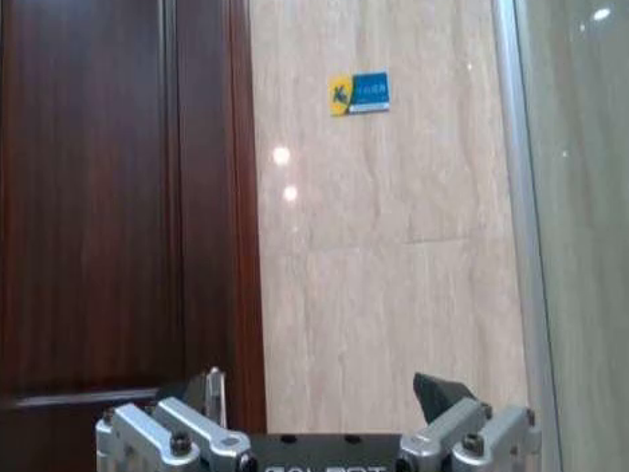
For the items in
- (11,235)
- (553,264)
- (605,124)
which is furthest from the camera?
(11,235)

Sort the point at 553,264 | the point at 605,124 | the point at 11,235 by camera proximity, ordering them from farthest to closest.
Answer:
the point at 11,235
the point at 553,264
the point at 605,124

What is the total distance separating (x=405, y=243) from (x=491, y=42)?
36.3 centimetres

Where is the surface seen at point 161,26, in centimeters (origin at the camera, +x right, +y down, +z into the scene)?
(-36.3, -37.2, 100.8)

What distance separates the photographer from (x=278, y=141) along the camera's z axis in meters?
0.878

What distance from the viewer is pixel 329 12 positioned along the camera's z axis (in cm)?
90.9

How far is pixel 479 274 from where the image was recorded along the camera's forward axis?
871mm

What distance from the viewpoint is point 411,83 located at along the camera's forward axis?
0.899m

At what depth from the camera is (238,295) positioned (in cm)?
83.0

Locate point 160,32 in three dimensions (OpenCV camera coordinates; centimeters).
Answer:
(-36.5, -35.9, 100.5)

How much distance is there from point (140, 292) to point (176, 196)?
180 millimetres

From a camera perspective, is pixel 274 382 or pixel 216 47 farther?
pixel 216 47

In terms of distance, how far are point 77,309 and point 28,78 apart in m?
0.430

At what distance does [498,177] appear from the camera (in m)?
0.891

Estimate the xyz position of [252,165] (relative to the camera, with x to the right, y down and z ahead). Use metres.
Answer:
(-0.124, -0.104, 0.853)

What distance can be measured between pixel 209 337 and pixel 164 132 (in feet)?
1.199

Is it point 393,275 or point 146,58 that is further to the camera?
point 146,58

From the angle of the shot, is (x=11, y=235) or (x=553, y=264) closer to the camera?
(x=553, y=264)

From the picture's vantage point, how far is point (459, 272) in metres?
0.869

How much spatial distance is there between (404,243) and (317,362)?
244 mm

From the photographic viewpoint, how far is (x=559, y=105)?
0.821 metres

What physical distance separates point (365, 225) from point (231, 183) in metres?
0.272

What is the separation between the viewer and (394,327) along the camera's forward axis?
852 mm
